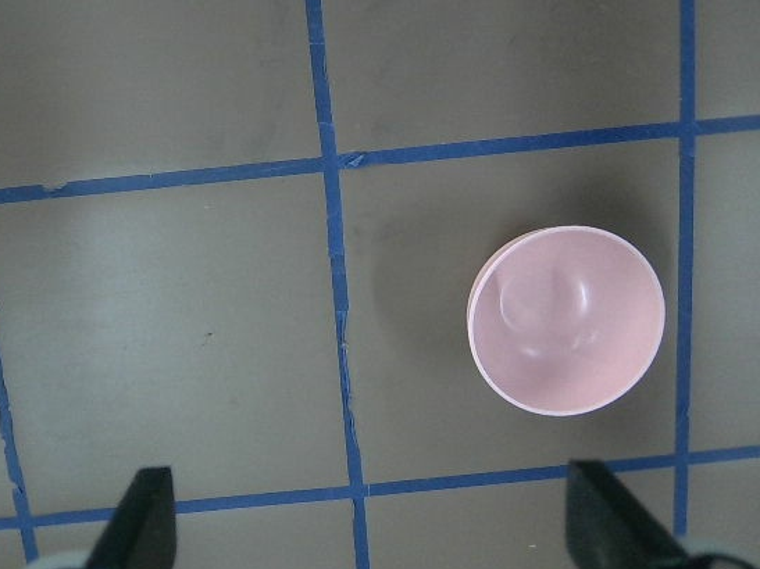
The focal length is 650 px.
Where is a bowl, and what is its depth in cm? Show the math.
Location: (567, 300)
Opposite edges: (566, 226), (566, 415)
Span in the image = 415 - 226 = 189 px
True span ≈ 11.7 cm
Distance = focal length · true span / span in the image = 650 · 11.7 / 189 = 40.2 cm
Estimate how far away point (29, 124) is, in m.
0.411
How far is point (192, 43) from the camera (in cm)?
40.4
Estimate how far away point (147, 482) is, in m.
0.136
